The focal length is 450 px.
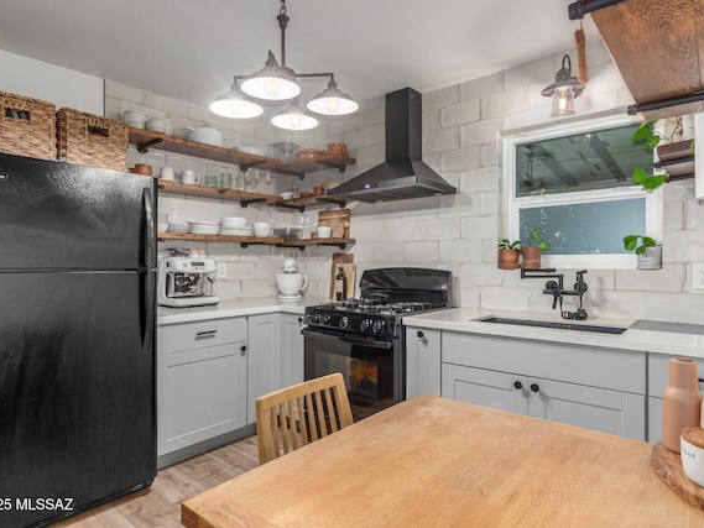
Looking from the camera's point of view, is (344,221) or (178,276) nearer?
(178,276)

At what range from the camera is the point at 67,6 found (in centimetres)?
221

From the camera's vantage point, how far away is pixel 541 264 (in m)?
2.78

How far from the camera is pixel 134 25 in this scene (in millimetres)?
2378

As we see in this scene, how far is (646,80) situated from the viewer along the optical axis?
1.05 m

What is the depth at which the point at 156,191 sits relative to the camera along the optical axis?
2.38 metres

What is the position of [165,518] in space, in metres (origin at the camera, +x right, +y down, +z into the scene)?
(-0.89, 1.21, 2.14)

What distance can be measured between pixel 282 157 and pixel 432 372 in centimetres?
246

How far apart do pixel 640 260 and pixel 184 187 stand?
9.31ft

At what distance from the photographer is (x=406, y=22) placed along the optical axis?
2.33 meters

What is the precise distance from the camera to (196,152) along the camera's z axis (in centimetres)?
333

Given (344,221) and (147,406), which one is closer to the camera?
(147,406)

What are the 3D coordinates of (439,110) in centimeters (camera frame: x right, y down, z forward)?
(63, -110, 317)

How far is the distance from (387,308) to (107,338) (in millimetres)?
1549

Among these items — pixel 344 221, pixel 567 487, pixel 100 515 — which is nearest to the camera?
pixel 567 487

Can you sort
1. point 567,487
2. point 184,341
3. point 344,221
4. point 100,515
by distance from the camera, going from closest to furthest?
1. point 567,487
2. point 100,515
3. point 184,341
4. point 344,221

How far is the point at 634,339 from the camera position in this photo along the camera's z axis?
1.80m

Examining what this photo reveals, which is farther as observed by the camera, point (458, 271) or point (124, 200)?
point (458, 271)

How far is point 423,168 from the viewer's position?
9.84ft

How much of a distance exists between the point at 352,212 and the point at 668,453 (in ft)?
9.68

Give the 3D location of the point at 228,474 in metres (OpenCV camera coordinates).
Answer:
(-0.71, 1.21, 2.57)

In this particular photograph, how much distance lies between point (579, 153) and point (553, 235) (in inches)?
20.6

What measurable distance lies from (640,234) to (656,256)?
22 cm
